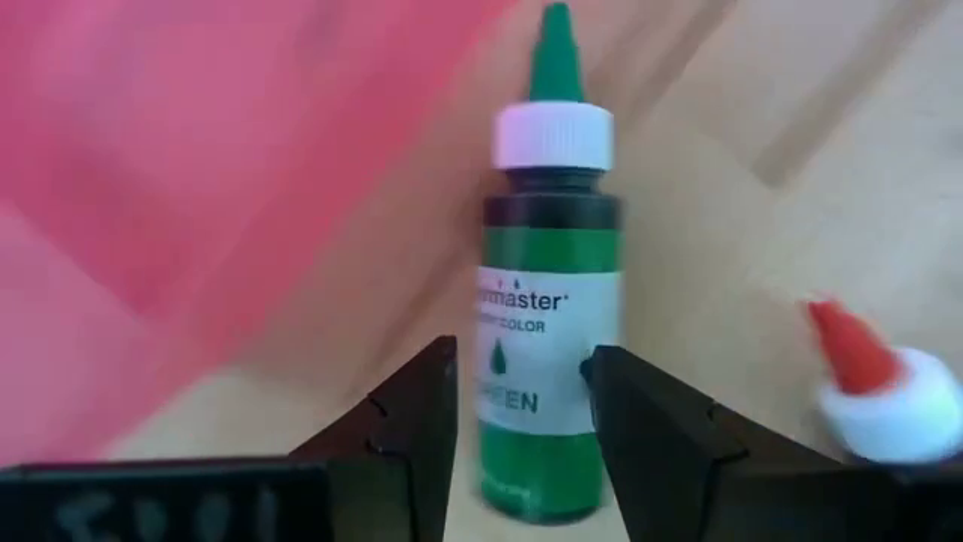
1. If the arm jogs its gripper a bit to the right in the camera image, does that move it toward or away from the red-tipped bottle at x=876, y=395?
Toward
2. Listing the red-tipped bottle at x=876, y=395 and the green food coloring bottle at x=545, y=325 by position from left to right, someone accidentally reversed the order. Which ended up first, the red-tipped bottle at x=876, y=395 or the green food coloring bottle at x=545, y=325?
The red-tipped bottle
